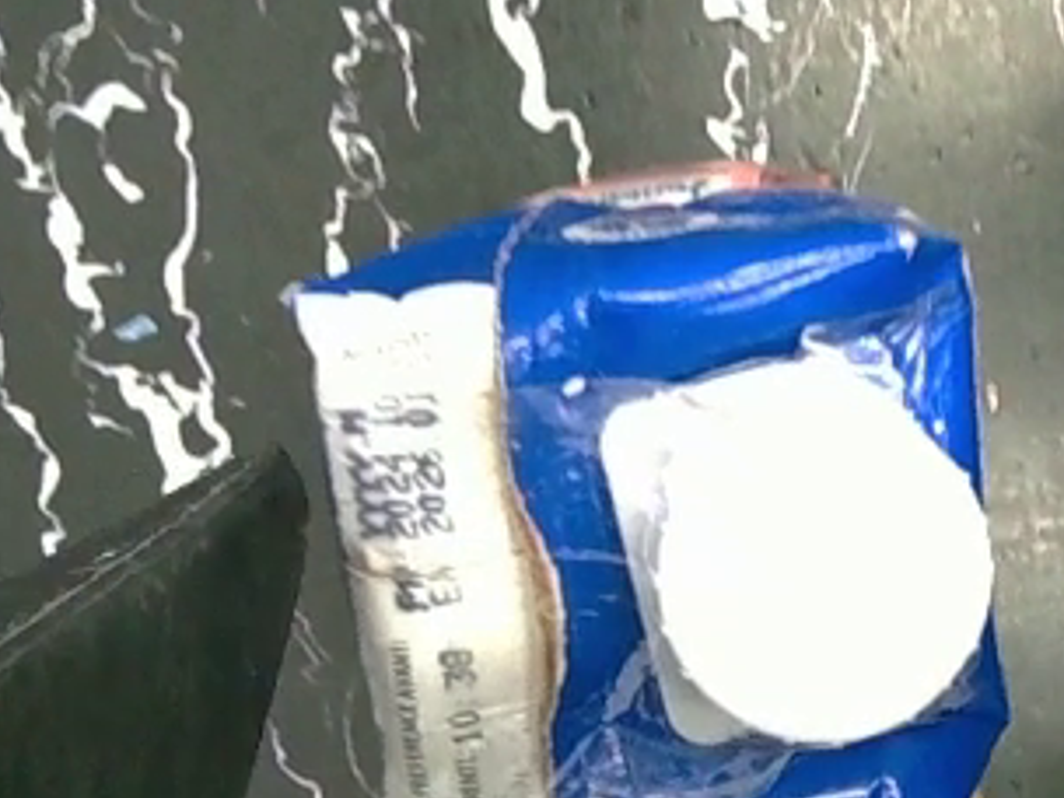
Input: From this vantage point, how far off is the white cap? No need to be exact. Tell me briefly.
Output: Around 4 inches.
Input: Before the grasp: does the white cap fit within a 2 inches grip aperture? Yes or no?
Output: Yes
